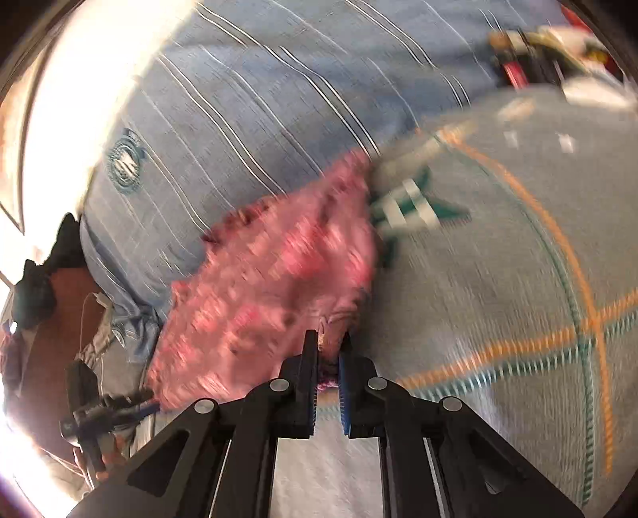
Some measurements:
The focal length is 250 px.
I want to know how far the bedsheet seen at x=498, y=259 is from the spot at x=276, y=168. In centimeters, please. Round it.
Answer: About 36 cm
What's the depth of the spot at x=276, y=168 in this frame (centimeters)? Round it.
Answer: About 37 cm
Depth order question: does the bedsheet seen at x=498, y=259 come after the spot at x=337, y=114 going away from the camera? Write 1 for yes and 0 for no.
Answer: 0
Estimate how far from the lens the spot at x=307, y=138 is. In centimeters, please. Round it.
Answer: About 33 cm
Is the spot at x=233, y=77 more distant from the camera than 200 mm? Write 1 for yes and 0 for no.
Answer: 1
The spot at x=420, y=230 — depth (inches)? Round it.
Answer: About 5 in
